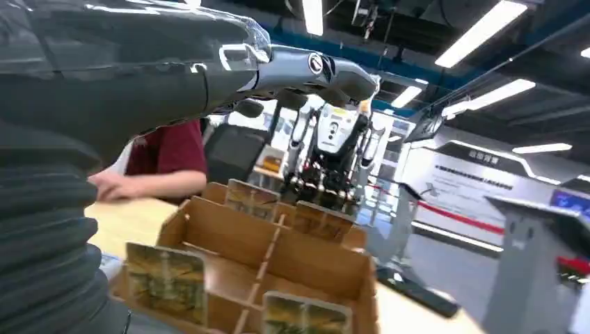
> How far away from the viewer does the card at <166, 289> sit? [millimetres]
193 millimetres
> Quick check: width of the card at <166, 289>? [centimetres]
5.2 centimetres
